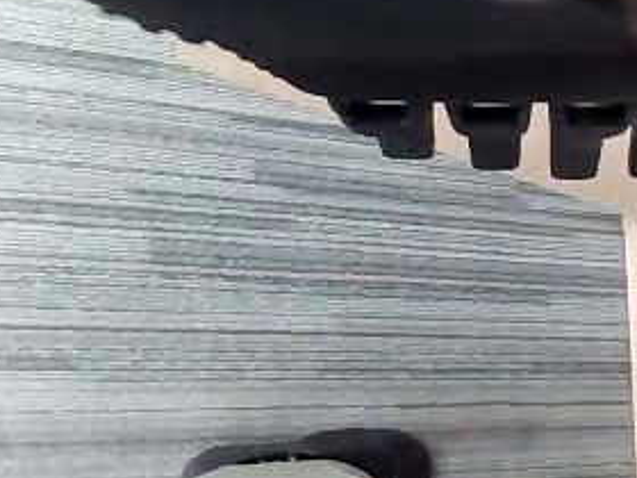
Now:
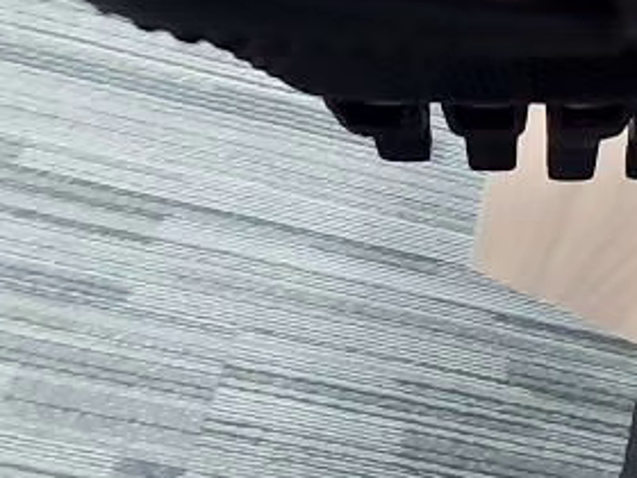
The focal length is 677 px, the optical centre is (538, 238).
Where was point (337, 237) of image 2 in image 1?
[35, 45]
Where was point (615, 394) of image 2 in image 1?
[373, 181]
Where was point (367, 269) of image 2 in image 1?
[79, 78]
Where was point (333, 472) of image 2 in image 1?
[81, 286]
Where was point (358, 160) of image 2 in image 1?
out of view
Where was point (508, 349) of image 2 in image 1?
[257, 148]
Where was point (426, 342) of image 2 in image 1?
[164, 149]
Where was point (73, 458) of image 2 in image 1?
out of view
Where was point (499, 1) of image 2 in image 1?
on the gripper
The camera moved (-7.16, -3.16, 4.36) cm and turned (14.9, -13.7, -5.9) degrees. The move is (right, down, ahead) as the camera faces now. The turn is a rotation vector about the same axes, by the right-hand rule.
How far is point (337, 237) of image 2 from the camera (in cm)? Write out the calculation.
Match in image 1: (35, 45)
Lens distortion: small
Without the rotation = (35, 45) rotated by (-14.9, 13.7, 5.9) degrees = (276, 204)
Parallax in x = 276 - 337 = -61 px
Pixels from centre = 276 - 538 = -262 px
Depth = (focal length · move right - pixels from centre · move ahead) / parallax = (677 · (-7.16) - (-262) · 4.36) / (-61) = (-4847.32 - (-1142.32)) / (-61) = -3705 / (-61) = 60.7 cm
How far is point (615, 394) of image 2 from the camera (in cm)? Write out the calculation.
Match in image 1: (373, 181)
Lens distortion: small
Without the rotation = (373, 181) rotated by (-14.9, 13.7, 5.9) degrees = (535, 350)
Parallax in x = 535 - 615 = -80 px
Pixels from centre = 535 - 538 = -3 px
Depth = (focal length · move right - pixels from centre · move ahead) / parallax = (677 · (-7.16) - (-3) · 4.36) / (-80) = (-4847.32 - (-13.08)) / (-80) = -4834.24 / (-80) = 60.4 cm
